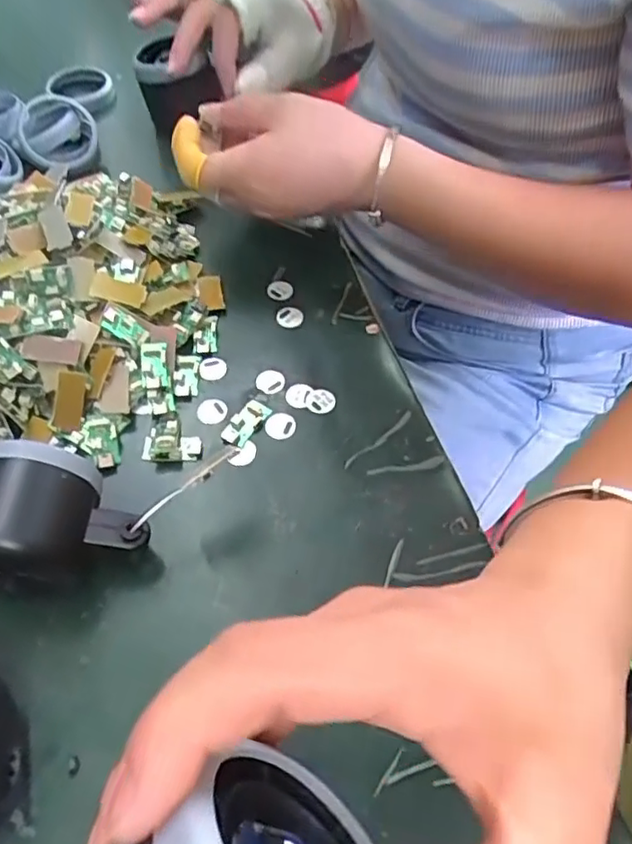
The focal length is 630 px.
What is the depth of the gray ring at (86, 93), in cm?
54.4
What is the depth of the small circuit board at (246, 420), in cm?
35.1
